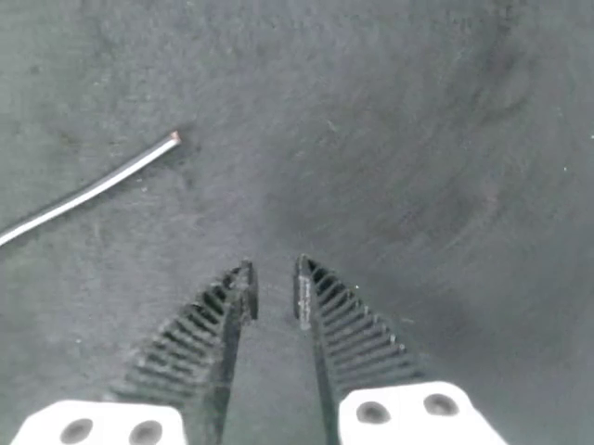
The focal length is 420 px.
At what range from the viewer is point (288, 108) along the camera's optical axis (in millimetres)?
135

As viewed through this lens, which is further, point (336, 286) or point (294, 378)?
point (294, 378)

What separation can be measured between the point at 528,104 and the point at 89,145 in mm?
143

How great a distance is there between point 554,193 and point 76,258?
0.162 m

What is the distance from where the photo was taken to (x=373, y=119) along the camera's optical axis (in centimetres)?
13.7

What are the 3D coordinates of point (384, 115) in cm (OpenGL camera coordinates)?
(3.0, 3.3, -13.7)

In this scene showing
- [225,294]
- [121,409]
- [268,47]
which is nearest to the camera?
[121,409]

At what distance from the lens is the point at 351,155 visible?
0.138 metres

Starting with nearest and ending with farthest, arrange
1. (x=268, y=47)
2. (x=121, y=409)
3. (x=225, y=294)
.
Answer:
(x=121, y=409)
(x=225, y=294)
(x=268, y=47)

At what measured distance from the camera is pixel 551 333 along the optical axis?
0.154m

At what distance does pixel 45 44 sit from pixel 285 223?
3.57 inches

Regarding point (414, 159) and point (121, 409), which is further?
point (414, 159)

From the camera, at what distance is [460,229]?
0.145m

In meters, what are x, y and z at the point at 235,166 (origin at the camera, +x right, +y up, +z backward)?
(-0.018, 0.016, -0.136)

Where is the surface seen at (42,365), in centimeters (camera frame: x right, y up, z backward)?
(-8.3, -5.0, -14.1)

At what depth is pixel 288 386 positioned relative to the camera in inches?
5.85

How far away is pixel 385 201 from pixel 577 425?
0.386 feet

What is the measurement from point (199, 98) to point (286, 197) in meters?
0.041

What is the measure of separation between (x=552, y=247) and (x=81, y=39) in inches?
6.66

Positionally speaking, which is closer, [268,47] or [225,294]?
[225,294]

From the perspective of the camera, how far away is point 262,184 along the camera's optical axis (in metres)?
0.137

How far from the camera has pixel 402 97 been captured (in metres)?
0.137

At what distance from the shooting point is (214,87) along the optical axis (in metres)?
0.132
